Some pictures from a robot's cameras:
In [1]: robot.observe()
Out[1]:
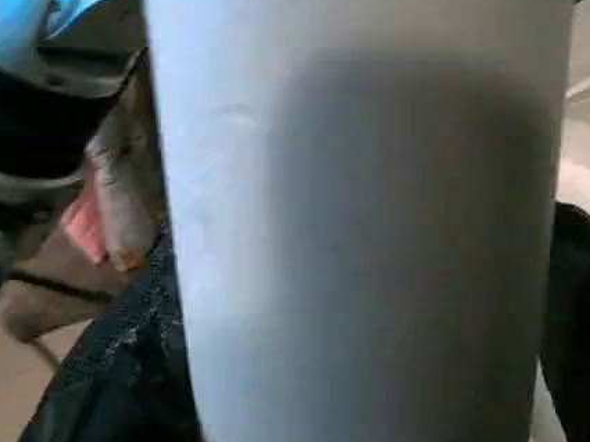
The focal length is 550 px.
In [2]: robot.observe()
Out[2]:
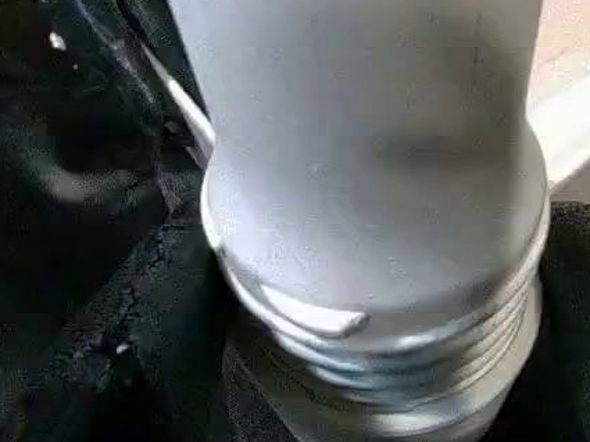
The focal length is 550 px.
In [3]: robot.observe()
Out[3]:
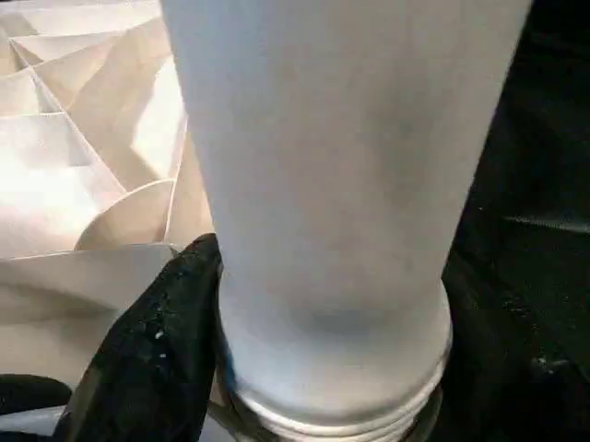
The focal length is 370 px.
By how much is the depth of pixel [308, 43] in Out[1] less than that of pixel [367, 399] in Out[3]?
0.9 inches
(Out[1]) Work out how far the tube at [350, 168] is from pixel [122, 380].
~1.4 inches
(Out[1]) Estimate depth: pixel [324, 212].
~2.2 inches
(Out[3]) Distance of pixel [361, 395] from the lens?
~2.8 inches
